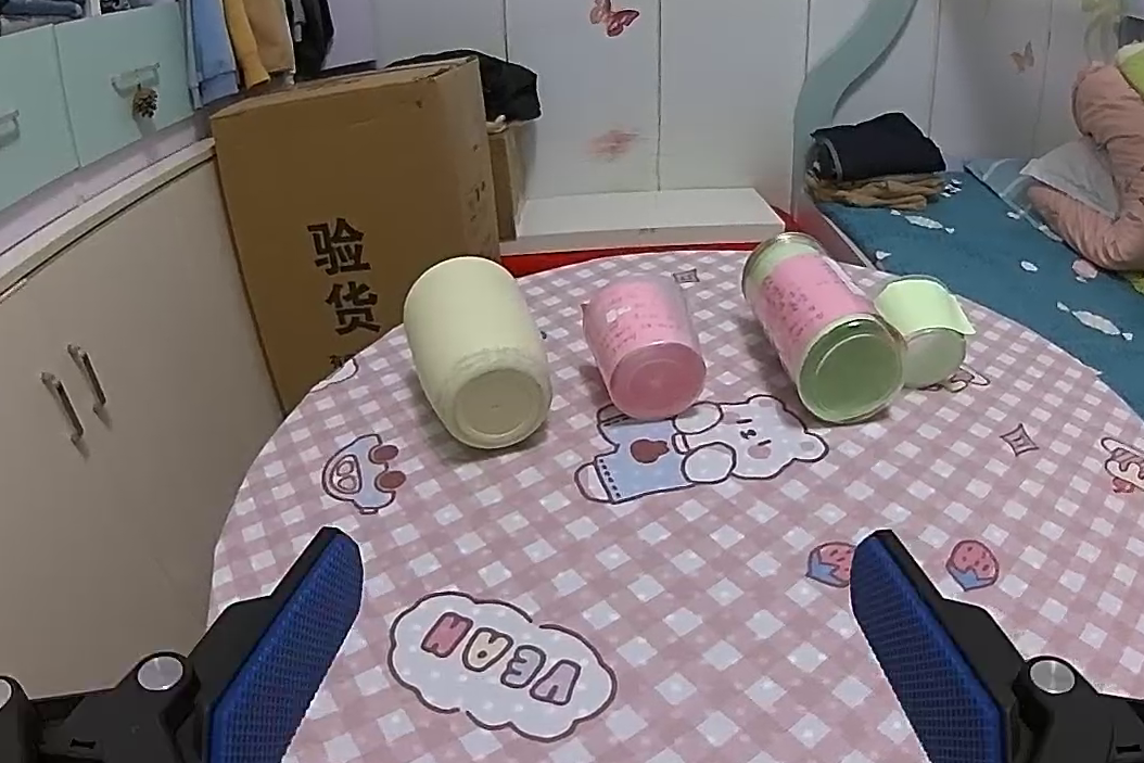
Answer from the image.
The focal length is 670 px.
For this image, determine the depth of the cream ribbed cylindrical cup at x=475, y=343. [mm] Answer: About 338 millimeters from the camera.
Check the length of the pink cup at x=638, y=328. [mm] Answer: Roughly 86 millimeters.
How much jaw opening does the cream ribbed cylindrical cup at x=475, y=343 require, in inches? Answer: My estimate is 2.7 inches.
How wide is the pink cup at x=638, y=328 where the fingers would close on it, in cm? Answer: Just about 5.6 centimeters.
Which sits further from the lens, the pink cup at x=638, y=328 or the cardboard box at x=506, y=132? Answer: The cardboard box.
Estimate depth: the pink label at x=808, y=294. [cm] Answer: The depth is 37.3 centimeters.
